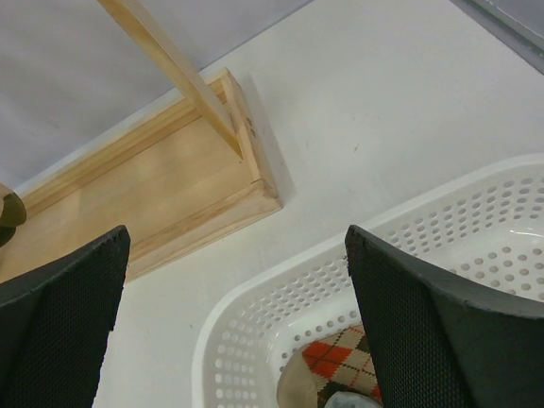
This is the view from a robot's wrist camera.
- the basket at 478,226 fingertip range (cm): 26.6
